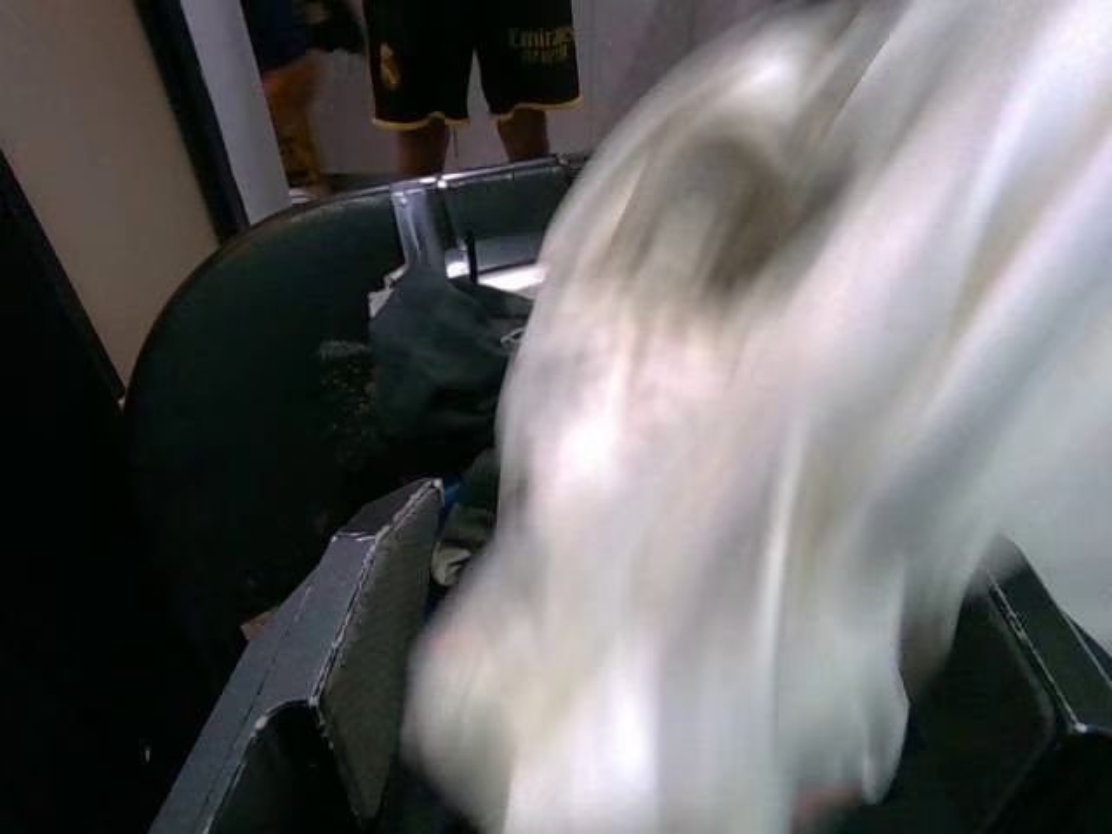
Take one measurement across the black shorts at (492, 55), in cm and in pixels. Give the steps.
True size ≈ 30.2 cm
Edges: (371, 66), (574, 48)
Size in pixels = sqrt((574 - 371)^2 + (66 - 48)^2) = 204 px
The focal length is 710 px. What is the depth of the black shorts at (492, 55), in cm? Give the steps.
Depth = focal length * true size / size in pixels = 710 * 30.2 / 204 = 105.1 cm
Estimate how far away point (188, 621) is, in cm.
33.7
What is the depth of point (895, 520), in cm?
6.7
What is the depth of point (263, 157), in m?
0.97
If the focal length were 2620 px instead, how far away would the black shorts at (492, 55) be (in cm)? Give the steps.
Depth = focal length * true size / size in pixels = 2620 * 30.2 / 204 = 387.9 cm
